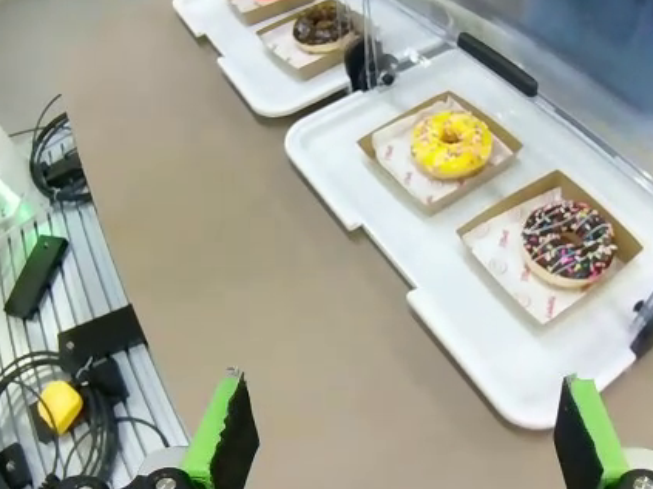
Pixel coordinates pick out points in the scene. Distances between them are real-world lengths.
Straight-line distance, point (224, 188) to point (497, 329): 0.36 m.
From the camera's viewpoint, the farther of point (366, 74) and point (388, 381) is point (366, 74).
Point (491, 110) and point (372, 122) sit about 0.15 m from each other.
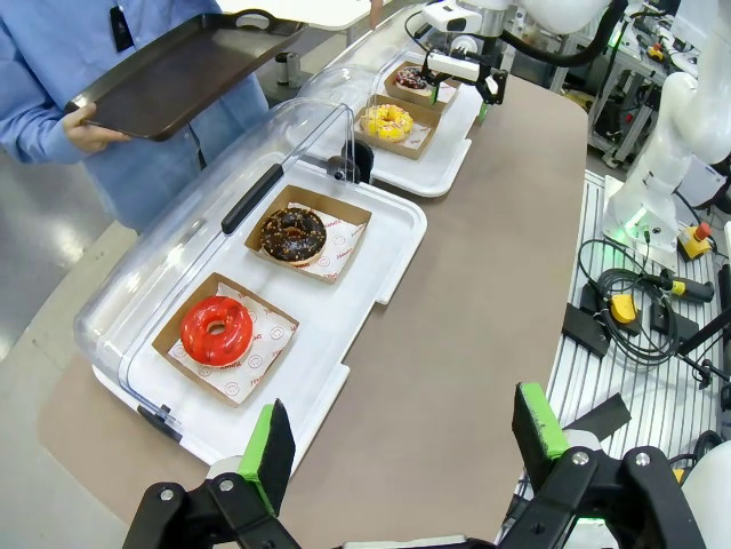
Straight-line distance, point (594, 470) to point (251, 61): 0.57 m.
From the camera's viewpoint, the farther of point (589, 88) and point (43, 89) is point (589, 88).
Point (589, 88) and point (563, 191) sit about 2.19 m from each other.
